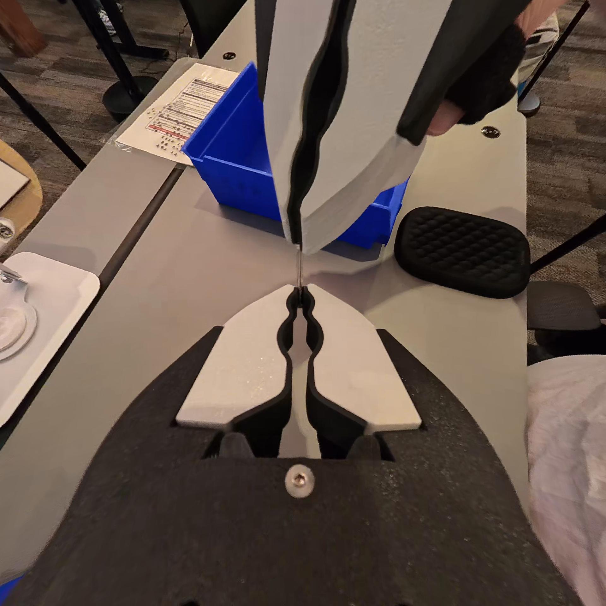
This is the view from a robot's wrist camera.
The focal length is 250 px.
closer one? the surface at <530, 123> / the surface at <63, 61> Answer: The surface at <530, 123> is closest.
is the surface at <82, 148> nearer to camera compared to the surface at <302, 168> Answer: Nope
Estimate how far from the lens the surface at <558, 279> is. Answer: Approximately 3.8 ft.
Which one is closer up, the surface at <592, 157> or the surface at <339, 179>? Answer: The surface at <339, 179>, I think.
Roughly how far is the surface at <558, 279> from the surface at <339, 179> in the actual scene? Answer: Estimated: 5.1 ft.
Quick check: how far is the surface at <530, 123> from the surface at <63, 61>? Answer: That's roughly 10.5 ft.
